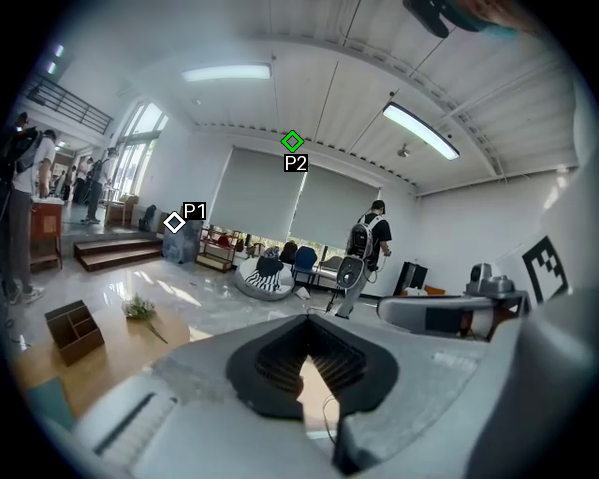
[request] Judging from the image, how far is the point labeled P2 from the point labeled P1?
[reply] ~2.61 metres
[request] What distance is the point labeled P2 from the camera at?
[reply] ~2.40 metres
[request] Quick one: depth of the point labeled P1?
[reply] ~1.87 metres
